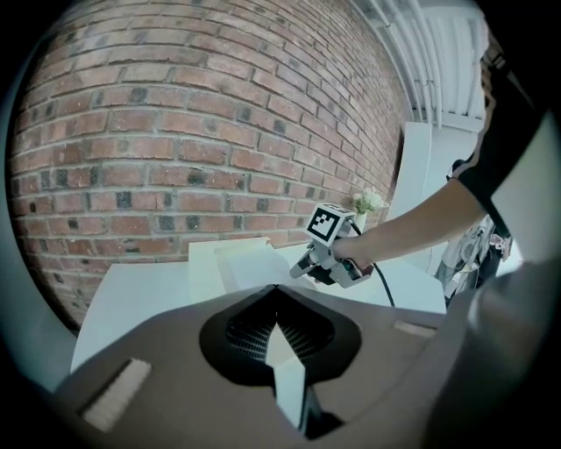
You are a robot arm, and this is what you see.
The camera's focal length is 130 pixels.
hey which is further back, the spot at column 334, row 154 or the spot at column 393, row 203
The spot at column 393, row 203.
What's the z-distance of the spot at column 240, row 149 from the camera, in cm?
30.7 centimetres.
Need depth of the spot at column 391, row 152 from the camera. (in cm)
87.7 centimetres.
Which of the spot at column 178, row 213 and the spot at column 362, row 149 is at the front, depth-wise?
The spot at column 178, row 213.
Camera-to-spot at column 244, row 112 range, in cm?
27.3 centimetres.
